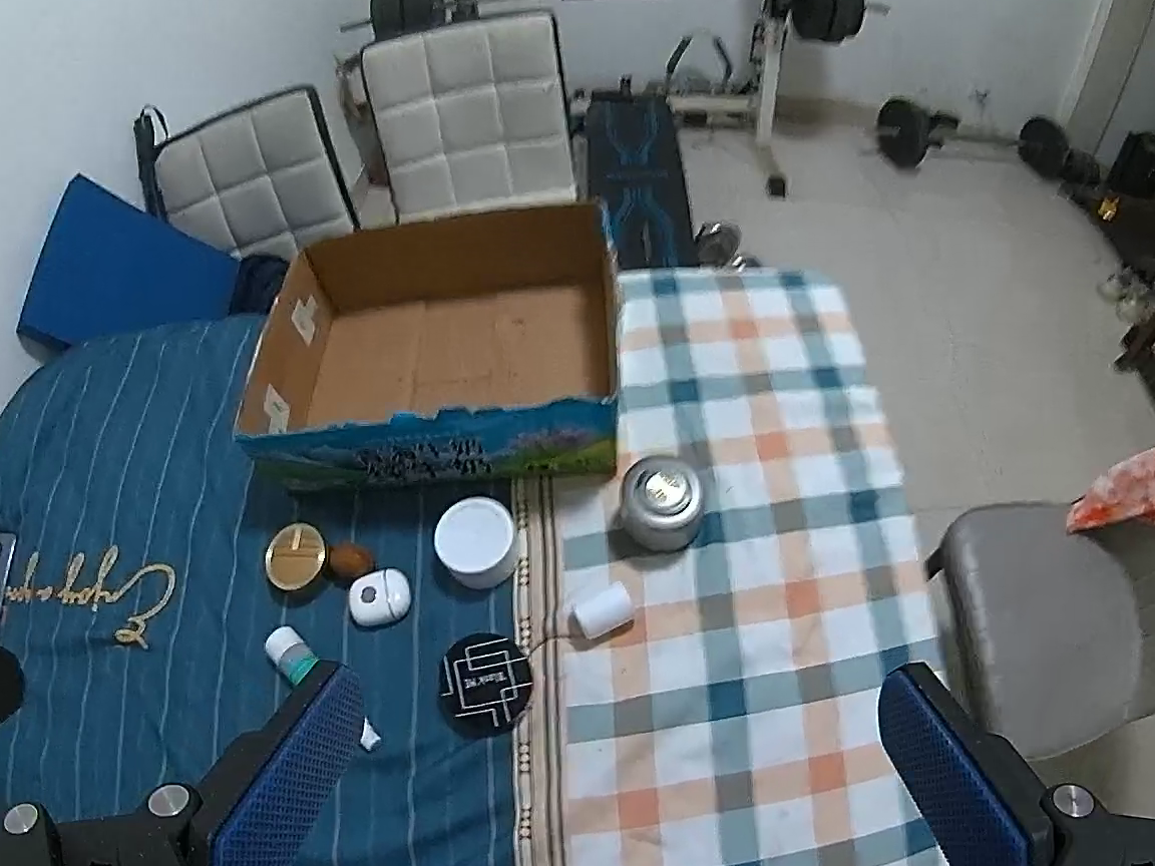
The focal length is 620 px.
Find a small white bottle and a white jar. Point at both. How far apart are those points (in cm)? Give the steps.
Small white bottle: at (599, 611), depth ≈ 47.5 cm
White jar: at (476, 541), depth ≈ 49.7 cm
Offset in the image plane ≈ 11.4 cm
Depth offset = 49.7 − 47.5 = 2.2 cm
Distance = √(offset in the image plane² + depth offset²) = √(11.4² + 2.2²) = 11.6 cm
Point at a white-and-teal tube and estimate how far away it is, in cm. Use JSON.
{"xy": [293, 654], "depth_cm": 45.8}
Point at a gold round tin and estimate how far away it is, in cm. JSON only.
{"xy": [298, 556], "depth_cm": 50.4}
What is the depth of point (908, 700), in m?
0.102
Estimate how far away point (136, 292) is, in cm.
79.4
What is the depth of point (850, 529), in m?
0.529
